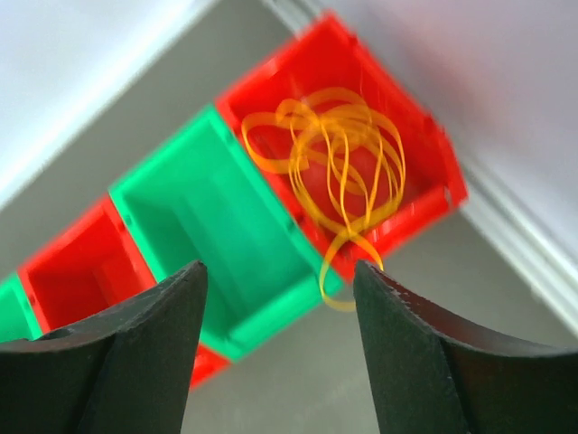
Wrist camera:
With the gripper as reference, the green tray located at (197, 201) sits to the left.
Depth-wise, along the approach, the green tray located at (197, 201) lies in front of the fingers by 0.174 m.
